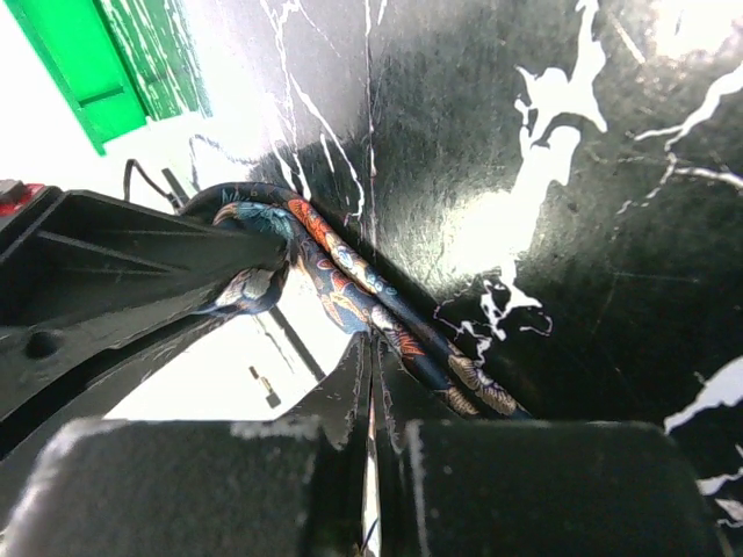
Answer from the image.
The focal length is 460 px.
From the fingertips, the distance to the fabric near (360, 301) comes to 0.02 metres.
